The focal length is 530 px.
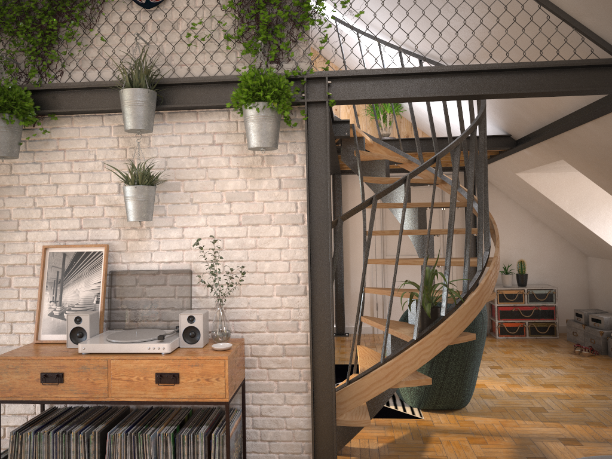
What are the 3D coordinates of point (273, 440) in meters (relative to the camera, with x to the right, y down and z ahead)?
(-0.19, 1.39, 3.15)

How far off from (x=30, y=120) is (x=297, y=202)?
1681 mm

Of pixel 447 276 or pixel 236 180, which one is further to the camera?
pixel 447 276

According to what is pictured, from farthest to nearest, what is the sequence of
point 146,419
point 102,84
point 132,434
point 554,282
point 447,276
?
1. point 554,282
2. point 447,276
3. point 102,84
4. point 146,419
5. point 132,434

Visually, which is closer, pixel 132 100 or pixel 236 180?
pixel 132 100

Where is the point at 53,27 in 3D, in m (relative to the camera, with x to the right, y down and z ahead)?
(-1.55, -1.10, 3.25)

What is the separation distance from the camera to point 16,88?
10.1 feet

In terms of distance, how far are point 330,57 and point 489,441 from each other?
18.2ft

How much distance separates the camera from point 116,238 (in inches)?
129

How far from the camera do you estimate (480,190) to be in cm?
381

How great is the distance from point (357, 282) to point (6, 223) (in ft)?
17.4

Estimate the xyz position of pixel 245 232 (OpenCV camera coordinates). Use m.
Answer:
(-0.37, 0.15, 3.20)

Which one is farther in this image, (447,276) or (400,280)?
(400,280)

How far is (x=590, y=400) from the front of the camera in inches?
187

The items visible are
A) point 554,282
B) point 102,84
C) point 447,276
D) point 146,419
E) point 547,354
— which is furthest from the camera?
point 554,282

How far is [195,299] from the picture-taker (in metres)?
3.21

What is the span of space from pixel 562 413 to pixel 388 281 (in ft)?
11.6

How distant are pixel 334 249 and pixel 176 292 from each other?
1.01 metres

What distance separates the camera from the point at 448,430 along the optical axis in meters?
4.13

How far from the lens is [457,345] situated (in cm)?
441

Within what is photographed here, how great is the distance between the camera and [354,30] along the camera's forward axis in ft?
17.9

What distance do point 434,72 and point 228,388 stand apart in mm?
2079

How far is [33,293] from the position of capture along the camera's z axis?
130 inches
